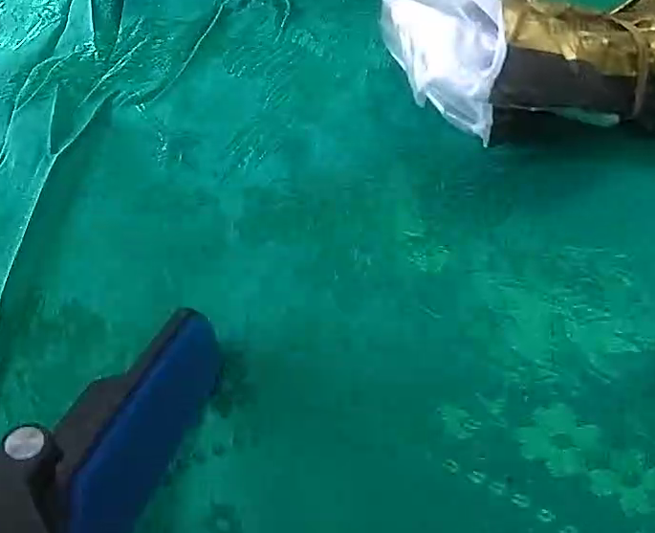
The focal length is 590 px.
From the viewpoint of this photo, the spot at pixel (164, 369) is 98 millimetres away.
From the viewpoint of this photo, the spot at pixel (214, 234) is 130 millimetres away.
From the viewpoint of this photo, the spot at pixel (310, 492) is 103 millimetres away.
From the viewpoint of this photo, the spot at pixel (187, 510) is 105 millimetres away.
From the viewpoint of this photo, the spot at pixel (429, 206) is 123 millimetres away.
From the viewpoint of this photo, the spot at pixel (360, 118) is 137 millimetres away.
